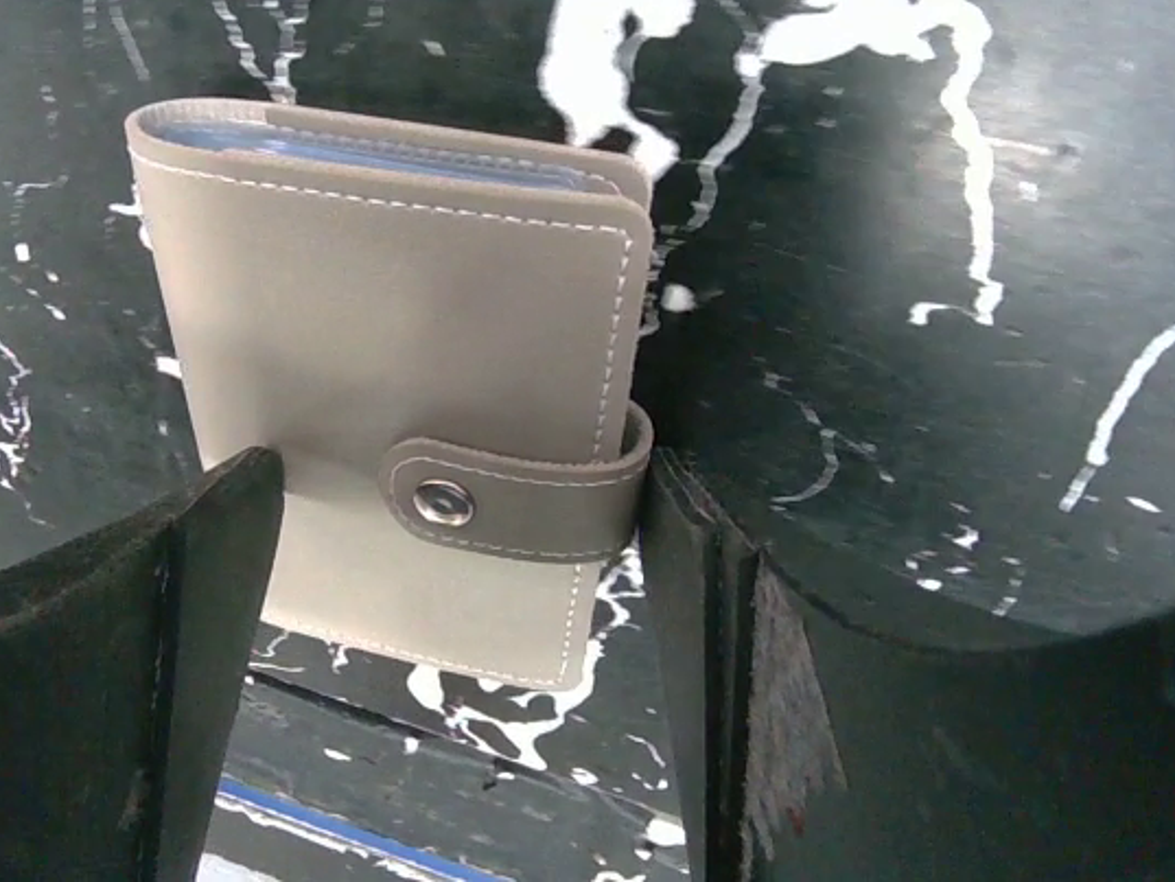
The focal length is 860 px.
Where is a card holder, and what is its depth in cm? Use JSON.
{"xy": [403, 303], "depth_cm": 12.0}
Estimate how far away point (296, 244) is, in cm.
11.8
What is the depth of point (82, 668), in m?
0.07
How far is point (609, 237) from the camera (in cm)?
10.8
